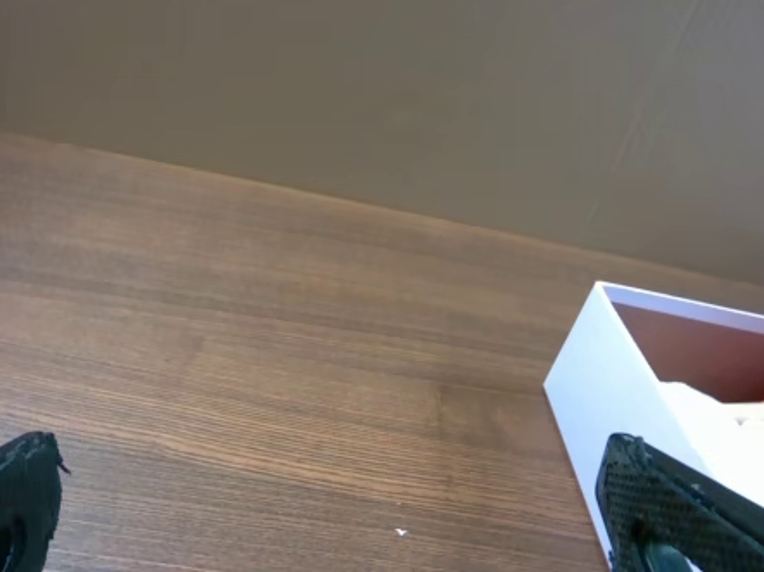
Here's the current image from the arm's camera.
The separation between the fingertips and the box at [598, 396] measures 28.2 cm.
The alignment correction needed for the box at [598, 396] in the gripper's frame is 15.5 cm to the right and 14.2 cm down.
